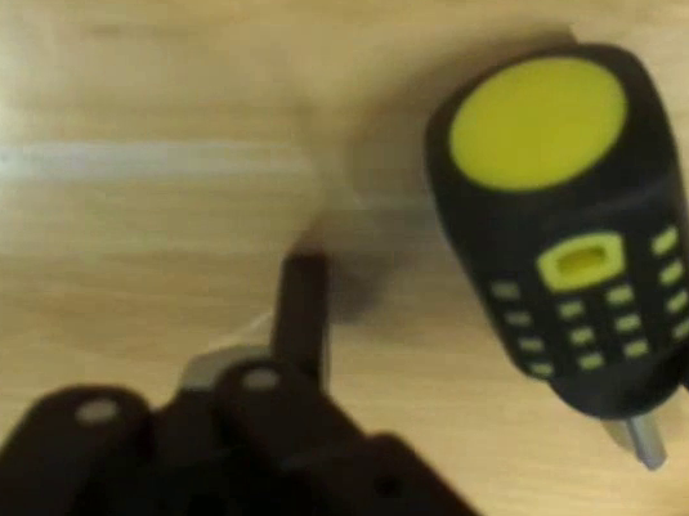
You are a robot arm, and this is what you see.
- Is the surface at 434,380 more in the foreground than the surface at 246,386?
(1) No
(2) Yes
- 1
- Is the surface at 371,77 more in the foreground than the surface at 656,165?
(1) Yes
(2) No
- 2
- At what distance from the camera does the screwdriver @ 567,230 appear?
(1) 12.4 cm
(2) 19.2 cm
- 1
- I need the actual distance from the surface at 280,30 to the screwdriver @ 567,230, not the on-screen one.
(1) 5.1 cm
(2) 8.2 cm
(3) 3.2 cm
- 1
- Between the surface at 246,386 and the surface at 656,165, how far is it?
(1) 15.1 cm
(2) 6.0 cm
(3) 9.5 cm
(4) 24.0 cm
- 2
- what depth is the surface at 502,300 at
(1) 13.5 cm
(2) 27.3 cm
- 1
- Depth of the surface at 130,0 from the viewer?
(1) 13.7 cm
(2) 22.5 cm
(3) 60.1 cm
(4) 36.7 cm
- 1
